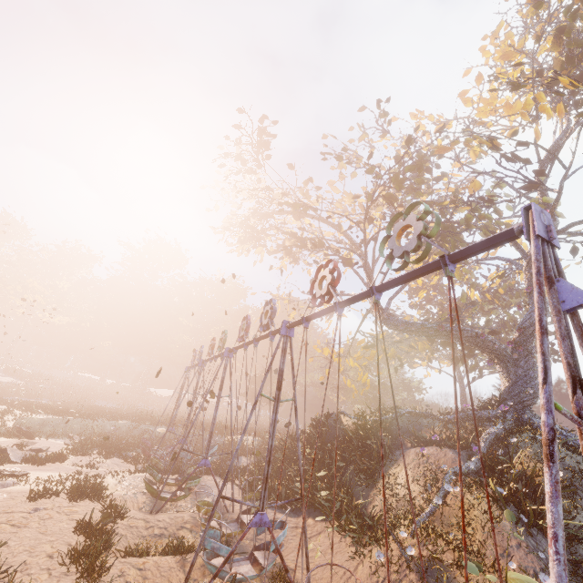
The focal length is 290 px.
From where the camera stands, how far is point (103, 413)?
103 feet

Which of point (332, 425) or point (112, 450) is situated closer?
point (332, 425)

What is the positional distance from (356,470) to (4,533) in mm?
12112

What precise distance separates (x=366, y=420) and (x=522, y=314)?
37.3 m

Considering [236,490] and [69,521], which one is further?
[236,490]

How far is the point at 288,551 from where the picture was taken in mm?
10062

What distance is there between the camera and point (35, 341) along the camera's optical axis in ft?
260

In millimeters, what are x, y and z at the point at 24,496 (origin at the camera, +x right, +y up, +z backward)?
(-9115, -6972, -9938)

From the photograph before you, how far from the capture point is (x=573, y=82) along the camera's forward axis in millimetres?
9406

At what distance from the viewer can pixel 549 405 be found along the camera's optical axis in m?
2.14

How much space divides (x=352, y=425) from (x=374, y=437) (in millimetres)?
1610

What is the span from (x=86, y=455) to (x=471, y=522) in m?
19.4

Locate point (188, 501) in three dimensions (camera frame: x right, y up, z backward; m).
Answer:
(-4.54, -9.23, -12.81)

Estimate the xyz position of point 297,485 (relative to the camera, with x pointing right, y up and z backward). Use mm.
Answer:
(269, -8819, -13219)

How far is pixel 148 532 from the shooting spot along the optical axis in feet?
30.9

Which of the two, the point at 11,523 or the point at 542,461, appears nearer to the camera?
the point at 11,523

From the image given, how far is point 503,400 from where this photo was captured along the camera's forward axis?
15953mm

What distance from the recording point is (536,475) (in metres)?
10.8

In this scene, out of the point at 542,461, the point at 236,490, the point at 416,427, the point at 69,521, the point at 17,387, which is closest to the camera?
the point at 69,521

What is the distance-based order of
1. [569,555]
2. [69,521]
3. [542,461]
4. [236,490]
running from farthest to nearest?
1. [236,490]
2. [542,461]
3. [69,521]
4. [569,555]

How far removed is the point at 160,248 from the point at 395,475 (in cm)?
8124

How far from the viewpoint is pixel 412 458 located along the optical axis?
12281 millimetres

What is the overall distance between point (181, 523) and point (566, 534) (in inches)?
472
